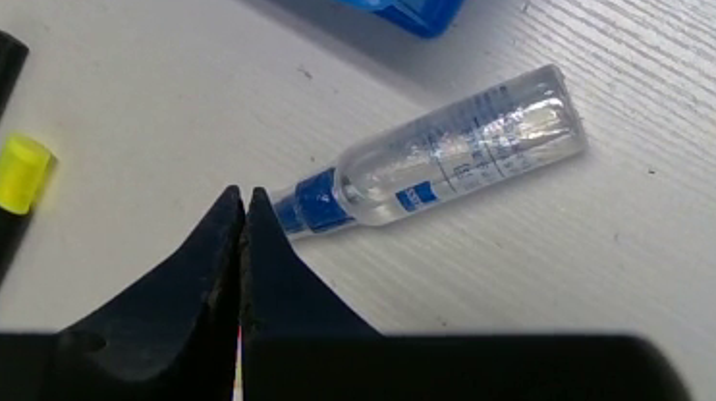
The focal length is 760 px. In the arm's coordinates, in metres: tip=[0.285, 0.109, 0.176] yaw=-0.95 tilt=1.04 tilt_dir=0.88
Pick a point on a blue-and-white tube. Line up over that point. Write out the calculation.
Blue-and-white tube: at (450, 151)
Where the gripper would land: (412, 202)
Error right in the image: about 0.015 m
Error up in the image: about 0.018 m
Image right, in the arm's axes = (cos(yaw), sin(yaw)) = (cos(-0.95), sin(-0.95)) = (0.582, -0.813)
Image up, in the arm's axes = (-sin(yaw), cos(yaw)) = (0.813, 0.582)
Move = error right * image right + error up * image up = 0.015 * (0.582, -0.813) + 0.018 * (0.813, 0.582) = (0.023, -0.002) m
Target = tip + move = (0.285, 0.109) + (0.023, -0.002) = (0.308, 0.107) m
Length of the move = sqrt(0.023^2 + (-0.002)^2) = 0.023 m
Lined up before moving (within 0.02 m)? 0.023 >= 0.02, so no
